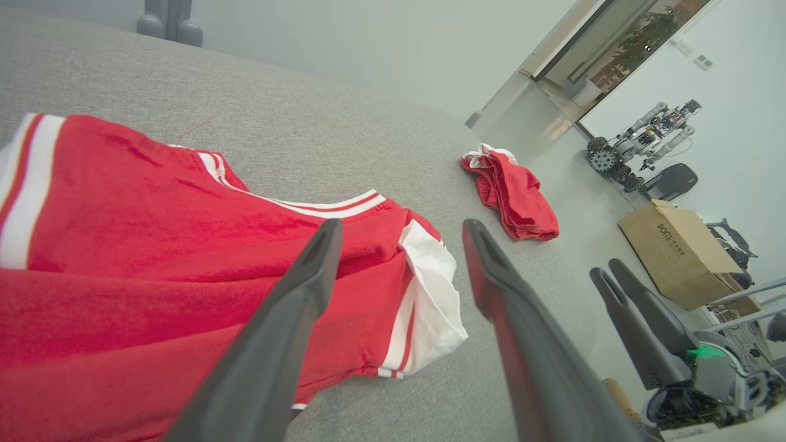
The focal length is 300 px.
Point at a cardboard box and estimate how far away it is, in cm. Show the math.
Position in the image: (689, 264)
Opposite edges: (650, 200), (712, 300)
Size in pixels = sqrt((712 - 650)**2 + (300 - 200)**2) = 118 px
Actual size ~ 71.2 cm
Depth = focal length * actual size / size in pixels = 300 * 71.2 / 118 = 181.0 cm
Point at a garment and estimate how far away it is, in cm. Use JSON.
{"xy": [508, 185], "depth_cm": 41.5}
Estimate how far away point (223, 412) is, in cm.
5.3
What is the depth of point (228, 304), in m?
0.136
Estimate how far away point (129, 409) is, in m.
0.106
